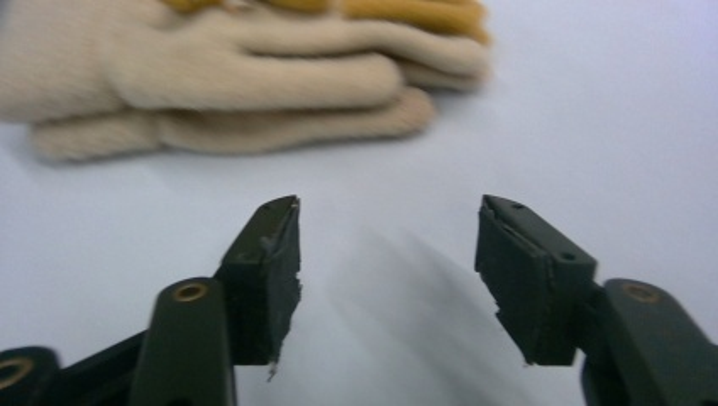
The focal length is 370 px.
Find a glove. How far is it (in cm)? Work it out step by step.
Pixel: (132, 131)
Endpoints: (33, 142), (433, 113)
Apparent span = sqrt((433 - 33)^2 + (142 - 113)^2) = 401 px
Physical span: about 16.5 cm
Depth = focal length * physical span / apparent span = 370 * 16.5 / 401 = 15.2 cm
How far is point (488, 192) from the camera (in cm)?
13.7
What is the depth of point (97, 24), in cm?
14.6
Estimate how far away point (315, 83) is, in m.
0.14
